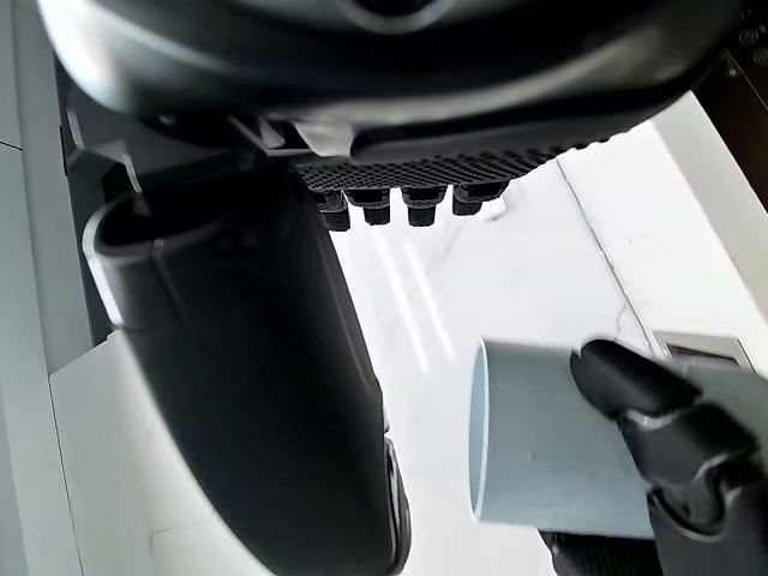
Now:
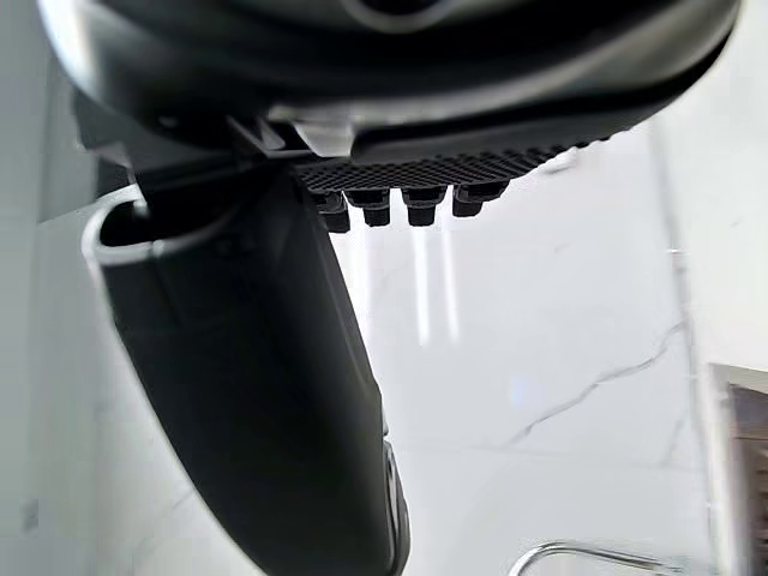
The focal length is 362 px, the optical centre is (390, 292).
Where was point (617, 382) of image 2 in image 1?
hidden
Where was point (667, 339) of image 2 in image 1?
[620, 319]
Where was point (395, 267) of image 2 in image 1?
[397, 323]
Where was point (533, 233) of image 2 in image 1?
[496, 268]
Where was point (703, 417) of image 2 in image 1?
hidden
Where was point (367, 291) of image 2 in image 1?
[380, 349]
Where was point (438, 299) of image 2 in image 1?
[440, 339]
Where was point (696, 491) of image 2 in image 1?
hidden
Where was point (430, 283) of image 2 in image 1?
[430, 329]
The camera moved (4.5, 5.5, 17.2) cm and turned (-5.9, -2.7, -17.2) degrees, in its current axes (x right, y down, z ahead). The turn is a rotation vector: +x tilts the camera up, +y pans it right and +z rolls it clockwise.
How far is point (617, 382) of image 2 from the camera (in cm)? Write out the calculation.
Same point in image 1: hidden, so can't triangulate
Depth by eye: about 64.5 cm
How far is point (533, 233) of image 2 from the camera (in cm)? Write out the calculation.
Same point in image 1: (496, 268)
Lens distortion: small
With the camera's turn undone = (496, 268) rotated by (5.9, 2.7, 17.2) degrees = (524, 266)
Disparity in y = 266 - 233 = 33 px
Pixels from centre = 266 - 292 = -26 px
Depth = (focal length * move down - pixels from centre * move ahead) / disparity = (362 * 5.5 - (-26) * 17.2) / 33 = (1991 - (-447.2)) / 33 = 2438.2 / 33 = 73.9 cm
